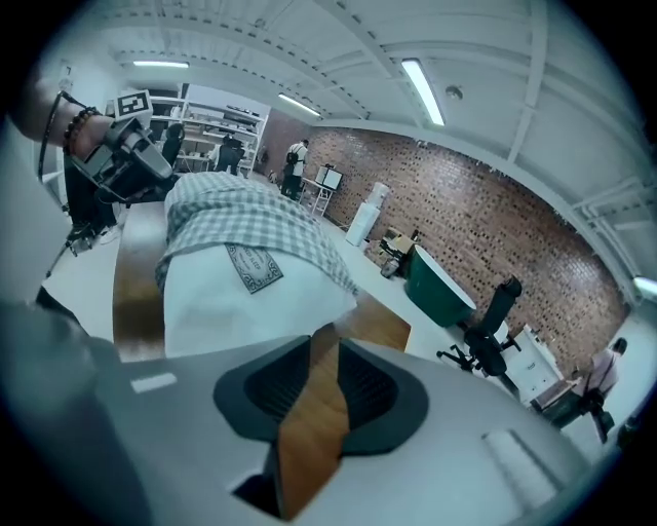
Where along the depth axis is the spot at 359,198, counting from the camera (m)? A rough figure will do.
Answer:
3.38 m
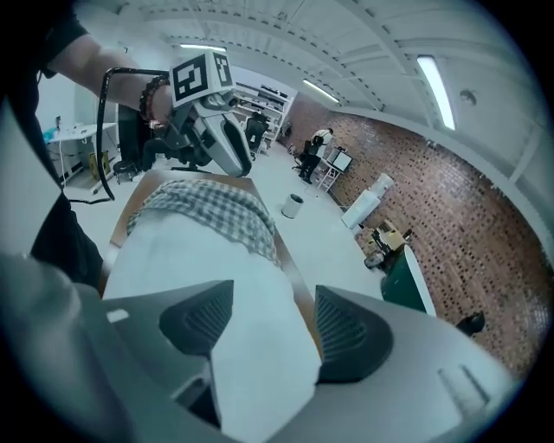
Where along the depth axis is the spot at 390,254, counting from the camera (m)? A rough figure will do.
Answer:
1.90 m
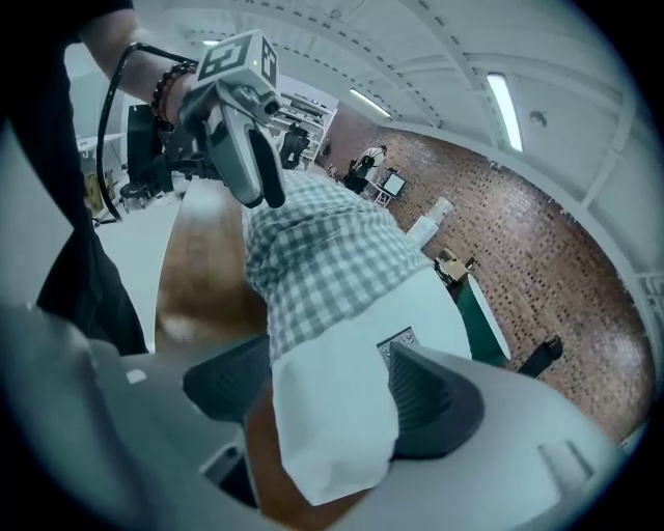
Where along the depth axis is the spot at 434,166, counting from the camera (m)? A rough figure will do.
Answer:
2.71 m
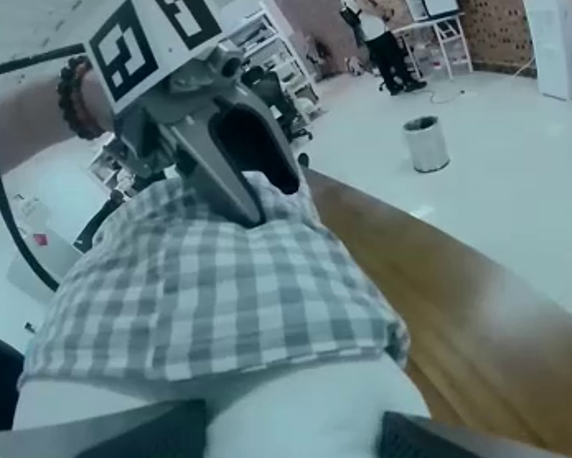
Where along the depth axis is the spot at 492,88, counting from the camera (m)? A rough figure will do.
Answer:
1.96 m
